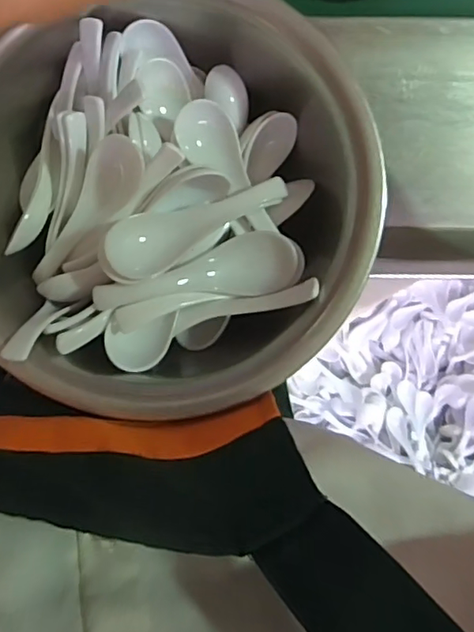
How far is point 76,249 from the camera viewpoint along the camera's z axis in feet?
1.04

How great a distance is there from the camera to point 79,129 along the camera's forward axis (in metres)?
0.29

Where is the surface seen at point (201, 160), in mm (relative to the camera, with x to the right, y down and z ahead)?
(-22, -98, 309)

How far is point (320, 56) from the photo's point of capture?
289mm

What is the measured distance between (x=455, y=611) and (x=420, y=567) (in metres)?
0.02

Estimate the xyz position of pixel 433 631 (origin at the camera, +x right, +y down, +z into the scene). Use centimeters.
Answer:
(5.3, 8.5, 18.7)

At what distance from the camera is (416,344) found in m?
1.05

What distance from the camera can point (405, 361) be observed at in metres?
1.07

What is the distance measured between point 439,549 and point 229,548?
0.287 ft

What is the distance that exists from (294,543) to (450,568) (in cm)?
6.9

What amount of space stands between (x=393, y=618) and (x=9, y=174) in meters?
0.30

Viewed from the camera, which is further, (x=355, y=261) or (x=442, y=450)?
(x=442, y=450)

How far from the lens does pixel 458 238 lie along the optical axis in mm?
425

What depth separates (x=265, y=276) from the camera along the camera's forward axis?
0.32 m

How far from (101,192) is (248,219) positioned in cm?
9.2

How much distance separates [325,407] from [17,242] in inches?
33.99

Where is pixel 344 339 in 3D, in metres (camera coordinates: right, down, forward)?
(0.192, 0.023, 1.059)

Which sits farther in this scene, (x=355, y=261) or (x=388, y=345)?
(x=388, y=345)

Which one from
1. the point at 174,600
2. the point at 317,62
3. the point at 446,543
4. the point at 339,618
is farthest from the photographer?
the point at 317,62

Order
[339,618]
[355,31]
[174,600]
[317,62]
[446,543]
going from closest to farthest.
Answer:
[339,618]
[174,600]
[446,543]
[317,62]
[355,31]

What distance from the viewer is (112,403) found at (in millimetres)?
288

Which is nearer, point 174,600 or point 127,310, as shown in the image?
point 174,600

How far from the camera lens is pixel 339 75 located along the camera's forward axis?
0.29 metres
